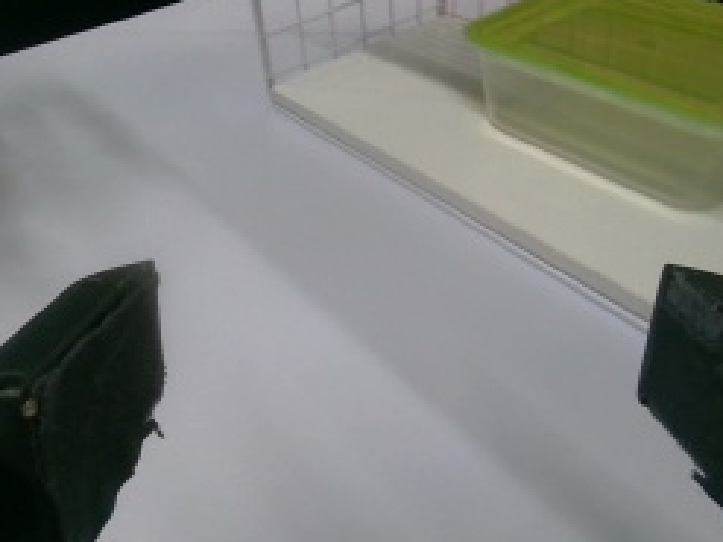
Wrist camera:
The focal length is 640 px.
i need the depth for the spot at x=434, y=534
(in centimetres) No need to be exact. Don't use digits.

Twenty centimetres

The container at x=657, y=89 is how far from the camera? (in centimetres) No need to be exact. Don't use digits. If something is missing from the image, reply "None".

Twenty-six centimetres

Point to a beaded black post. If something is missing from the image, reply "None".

None

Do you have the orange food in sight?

No

